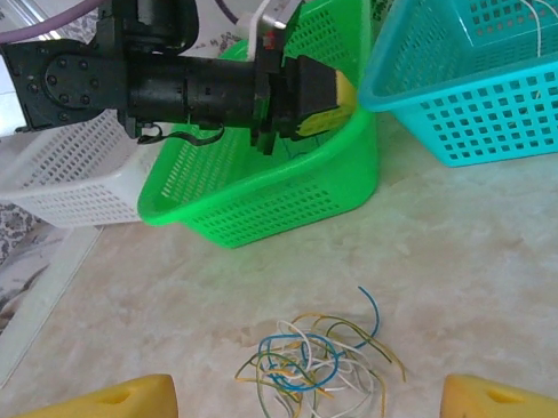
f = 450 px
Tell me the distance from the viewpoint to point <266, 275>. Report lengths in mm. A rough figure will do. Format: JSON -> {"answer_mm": 438}
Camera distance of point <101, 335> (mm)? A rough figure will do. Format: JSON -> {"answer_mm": 525}
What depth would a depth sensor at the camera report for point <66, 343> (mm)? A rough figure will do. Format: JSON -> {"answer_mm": 556}
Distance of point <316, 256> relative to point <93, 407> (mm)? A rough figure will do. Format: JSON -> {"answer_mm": 349}
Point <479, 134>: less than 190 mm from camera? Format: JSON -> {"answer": false}
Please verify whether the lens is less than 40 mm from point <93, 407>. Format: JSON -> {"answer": false}
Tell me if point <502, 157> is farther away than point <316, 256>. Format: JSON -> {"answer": false}
